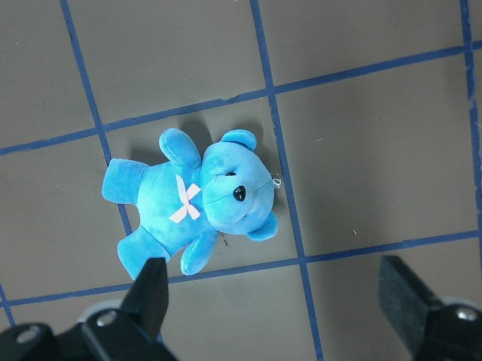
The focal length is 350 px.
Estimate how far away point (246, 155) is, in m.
0.417
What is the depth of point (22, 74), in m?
0.476
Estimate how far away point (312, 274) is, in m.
0.477
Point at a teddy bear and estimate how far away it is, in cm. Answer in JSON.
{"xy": [196, 204], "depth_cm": 41.8}
